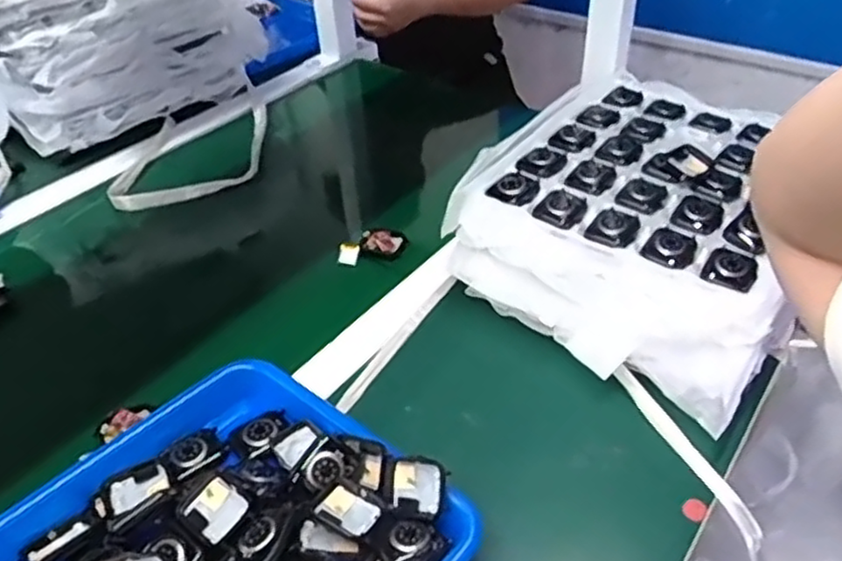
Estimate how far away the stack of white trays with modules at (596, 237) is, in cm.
59.9
